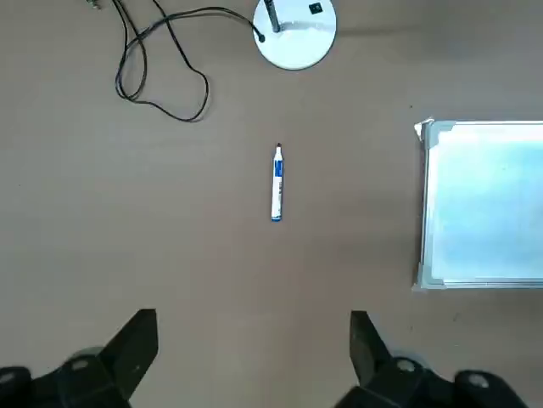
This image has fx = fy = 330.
the marker ahead of fingertips along the gripper's pointing direction: 43.6 centimeters
the marker left/right from fingers: 0.9 centimeters to the right
